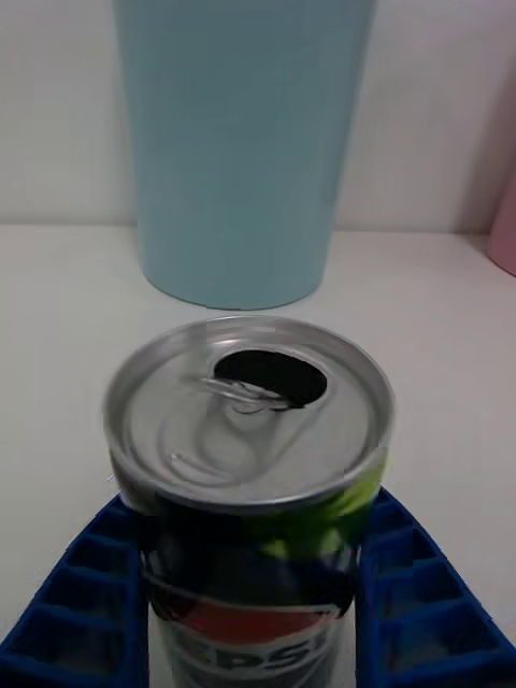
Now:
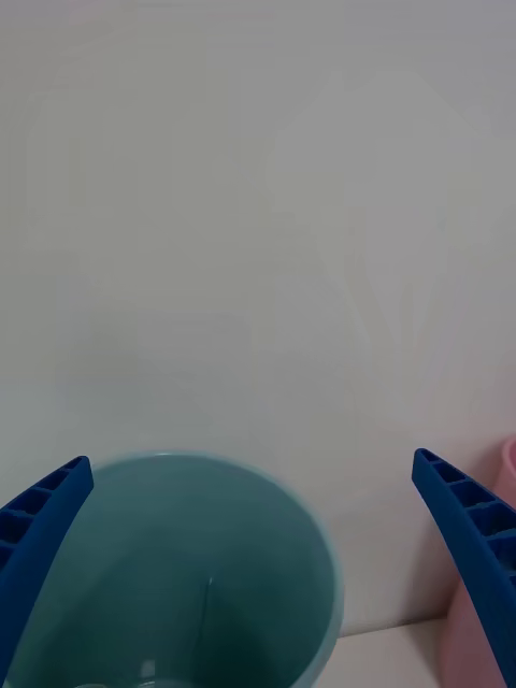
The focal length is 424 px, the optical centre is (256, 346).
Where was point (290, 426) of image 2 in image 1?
out of view
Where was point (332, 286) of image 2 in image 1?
out of view
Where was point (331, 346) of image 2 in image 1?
out of view
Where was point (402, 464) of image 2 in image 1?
out of view
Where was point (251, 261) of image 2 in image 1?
out of view
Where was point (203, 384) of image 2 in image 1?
out of view
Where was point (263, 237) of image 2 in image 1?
out of view
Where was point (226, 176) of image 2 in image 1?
out of view
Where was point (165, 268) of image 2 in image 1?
out of view
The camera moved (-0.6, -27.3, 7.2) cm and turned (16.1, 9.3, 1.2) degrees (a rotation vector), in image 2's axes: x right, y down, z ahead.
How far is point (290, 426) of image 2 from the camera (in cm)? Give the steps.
Same point in image 1: out of view, so can't triangulate
Depth by eye ≈ 30.4 cm
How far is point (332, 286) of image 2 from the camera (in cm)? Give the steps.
Same point in image 1: out of view, so can't triangulate
Depth by eye ≈ 27.4 cm
